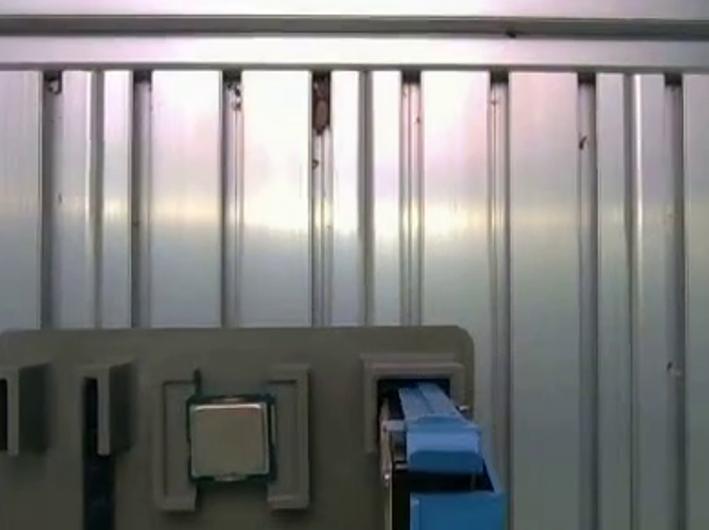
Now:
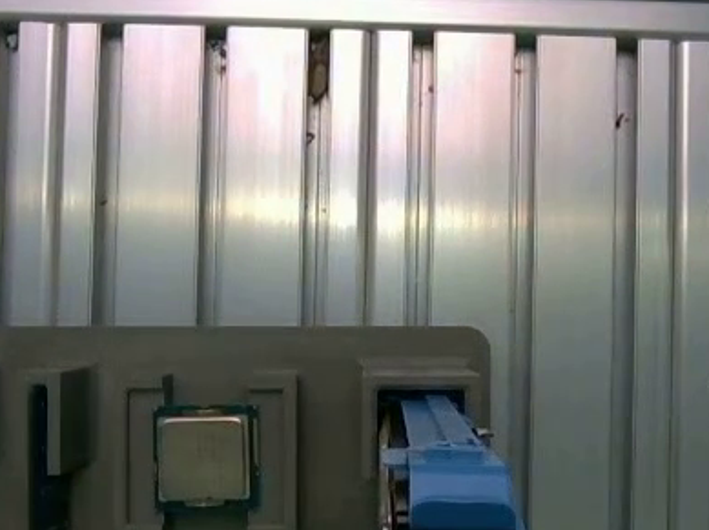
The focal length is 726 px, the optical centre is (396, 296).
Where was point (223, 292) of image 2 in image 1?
[243, 298]
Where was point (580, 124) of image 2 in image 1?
[547, 148]
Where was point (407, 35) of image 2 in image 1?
[397, 74]
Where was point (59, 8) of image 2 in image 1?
[96, 58]
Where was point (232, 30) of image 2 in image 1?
[245, 73]
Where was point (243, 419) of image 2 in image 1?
[262, 406]
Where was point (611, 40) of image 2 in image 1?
[573, 74]
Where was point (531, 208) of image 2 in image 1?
[507, 222]
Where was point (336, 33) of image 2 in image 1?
[335, 74]
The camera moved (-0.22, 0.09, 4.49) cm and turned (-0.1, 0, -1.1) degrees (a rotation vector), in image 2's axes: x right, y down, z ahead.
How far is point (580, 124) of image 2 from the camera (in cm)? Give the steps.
Same point in image 1: (547, 148)
Lens distortion: small
Without the rotation = (547, 148) rotated by (0.1, 0, 1.1) degrees = (550, 150)
Parallax in x = 550 − 580 = -30 px
Pixels from centre = 550 − 396 = 154 px
Depth = (focal length × move right − pixels from centre × move ahead) / parallax = (726 × (-0.22) − 154 × 4.49) / (-30) = (-159.72 − 691.46) / (-30) = -851.18 / (-30) = 28.4 cm
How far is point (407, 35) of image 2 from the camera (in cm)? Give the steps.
Same point in image 1: (397, 74)
Lens distortion: small
Without the rotation = (397, 74) rotated by (0.1, 0, 1.1) degrees = (401, 73)
Parallax in y = 73 − 35 = 38 px
Pixels from centre = 73 − 296 = -223 px
Depth = (focal length × move down − pixels from centre × move ahead) / parallax = (726 × 0.09 − (-223) × 4.49) / 38 = (65.34 − (-1001.27)) / 38 = 1066.61 / 38 = 28.1 cm
